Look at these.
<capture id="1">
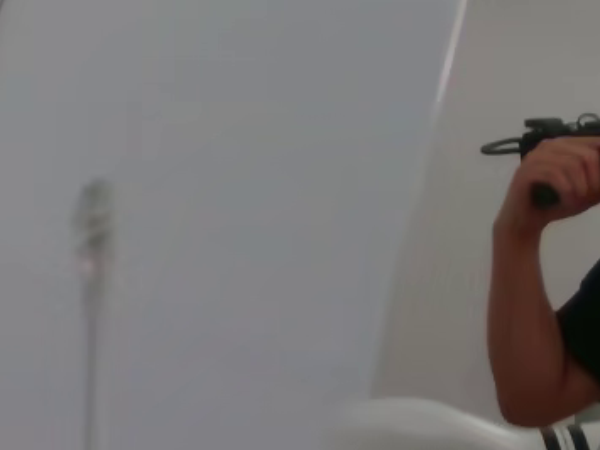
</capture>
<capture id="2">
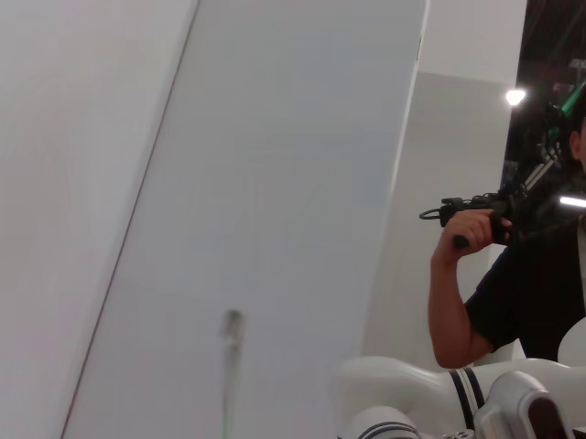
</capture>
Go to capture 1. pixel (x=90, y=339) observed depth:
74.4 cm
